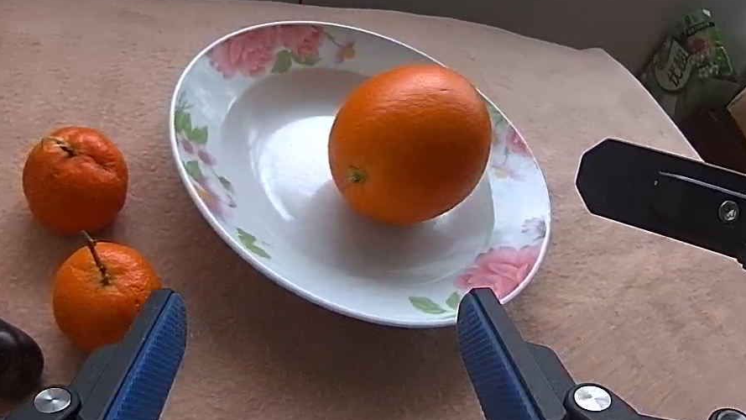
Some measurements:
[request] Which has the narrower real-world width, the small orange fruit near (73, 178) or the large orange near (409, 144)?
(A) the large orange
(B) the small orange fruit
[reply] (B) the small orange fruit
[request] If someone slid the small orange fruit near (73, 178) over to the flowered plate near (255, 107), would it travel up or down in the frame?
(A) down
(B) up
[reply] (B) up
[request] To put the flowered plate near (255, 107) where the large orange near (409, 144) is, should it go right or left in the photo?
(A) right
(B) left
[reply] (A) right
